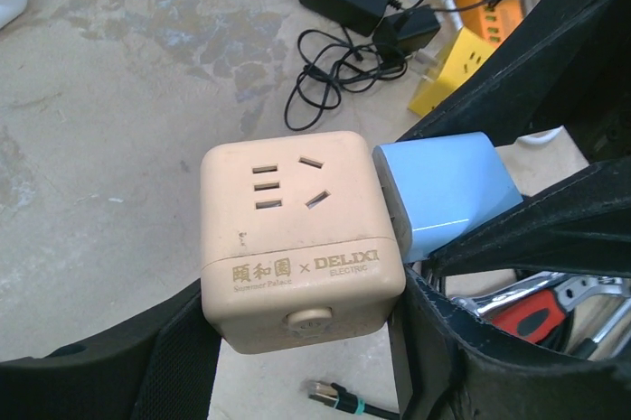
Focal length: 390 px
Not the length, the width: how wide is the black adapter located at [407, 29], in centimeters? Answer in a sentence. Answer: The real-world width of the black adapter located at [407, 29] is close to 3.8 centimeters.
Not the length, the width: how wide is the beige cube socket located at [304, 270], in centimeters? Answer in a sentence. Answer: The real-world width of the beige cube socket located at [304, 270] is close to 5.3 centimeters.
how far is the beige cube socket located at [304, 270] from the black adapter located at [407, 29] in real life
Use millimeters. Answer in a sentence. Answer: The actual distance between the black adapter located at [407, 29] and the beige cube socket located at [304, 270] is close to 291 millimeters.
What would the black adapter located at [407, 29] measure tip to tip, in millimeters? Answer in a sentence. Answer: Taking its longest dimension, the black adapter located at [407, 29] measures about 57 millimeters.
